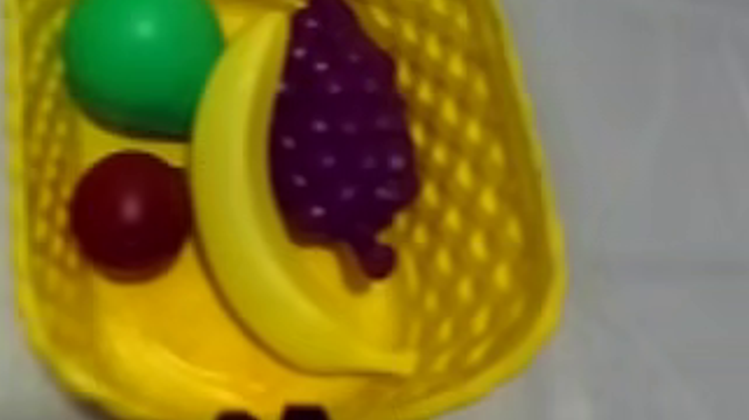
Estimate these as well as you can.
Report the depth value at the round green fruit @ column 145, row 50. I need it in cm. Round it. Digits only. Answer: 33
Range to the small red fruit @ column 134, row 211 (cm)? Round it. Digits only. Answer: 32
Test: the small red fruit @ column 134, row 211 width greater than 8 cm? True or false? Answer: false
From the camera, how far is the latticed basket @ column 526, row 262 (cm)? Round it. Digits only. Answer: 31
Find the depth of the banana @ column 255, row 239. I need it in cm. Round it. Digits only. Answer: 34
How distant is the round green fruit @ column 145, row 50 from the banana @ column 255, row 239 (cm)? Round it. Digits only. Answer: 8
